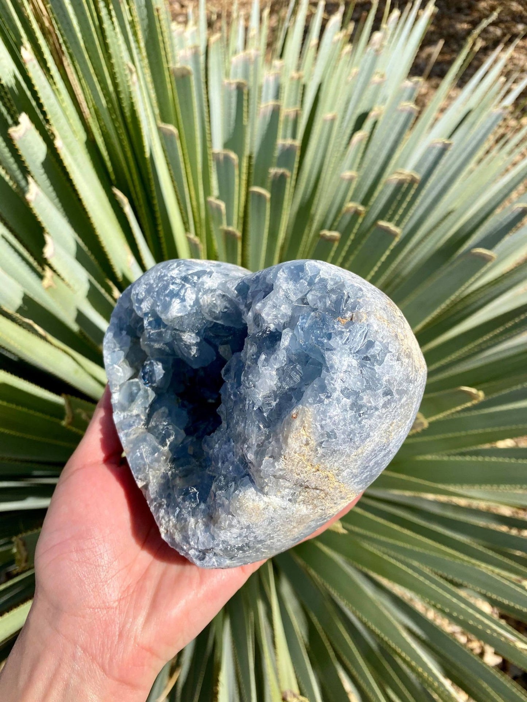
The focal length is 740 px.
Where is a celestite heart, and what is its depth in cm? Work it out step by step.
Position in the image: (256, 400)
Opposite edges: (132, 465), (405, 321)
Apparent size = √((405 − 132)² + (465 − 321)²) = 309 px
Actual size ≈ 10.7 cm
Depth = focal length × actual size / apparent size = 740 × 10.7 / 309 = 25.6 cm
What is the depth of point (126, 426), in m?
0.29
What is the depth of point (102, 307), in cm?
34.4
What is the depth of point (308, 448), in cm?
24.0
